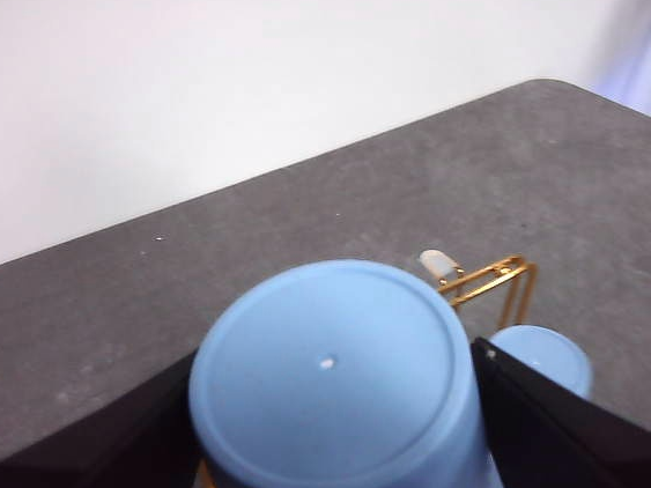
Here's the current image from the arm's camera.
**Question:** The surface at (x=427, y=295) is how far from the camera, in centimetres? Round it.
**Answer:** It's 11 centimetres away.

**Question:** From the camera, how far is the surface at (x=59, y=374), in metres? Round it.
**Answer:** Roughly 0.50 metres.

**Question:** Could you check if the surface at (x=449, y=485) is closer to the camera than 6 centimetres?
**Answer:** no

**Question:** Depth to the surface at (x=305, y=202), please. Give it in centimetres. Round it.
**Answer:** About 68 centimetres.

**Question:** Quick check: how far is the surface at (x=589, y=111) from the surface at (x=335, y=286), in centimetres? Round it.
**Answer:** Roughly 87 centimetres in a straight line.

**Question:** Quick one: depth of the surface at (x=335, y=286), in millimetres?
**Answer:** 113 millimetres or so.

